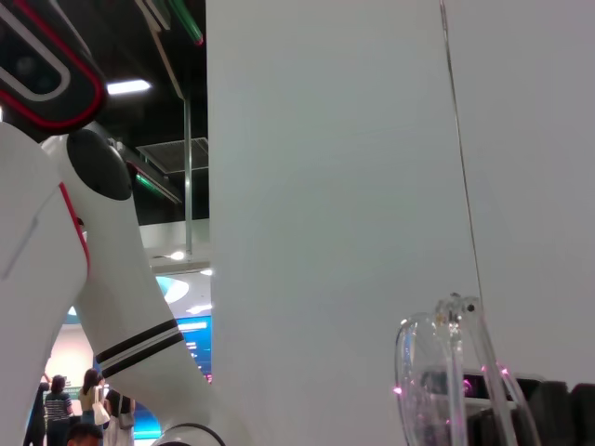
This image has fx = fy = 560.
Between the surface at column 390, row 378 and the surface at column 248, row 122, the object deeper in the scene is the surface at column 248, row 122.
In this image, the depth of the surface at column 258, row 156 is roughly 91.8 cm.
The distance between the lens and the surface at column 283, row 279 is 85.0 cm.
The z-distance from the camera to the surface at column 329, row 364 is 79.9 cm.
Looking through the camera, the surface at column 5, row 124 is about 32.1 cm away.
